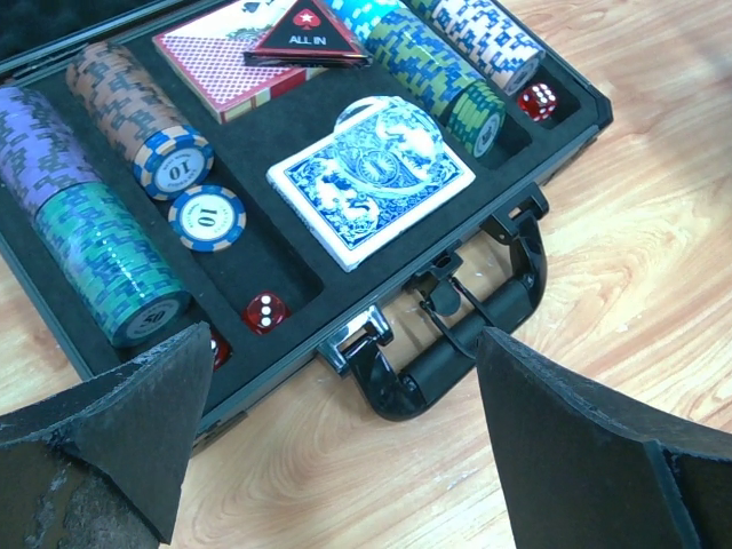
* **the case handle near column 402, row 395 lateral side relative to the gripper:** right
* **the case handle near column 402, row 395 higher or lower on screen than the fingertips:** lower
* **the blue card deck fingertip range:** 11 cm
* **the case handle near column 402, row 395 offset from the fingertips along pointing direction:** 3 cm
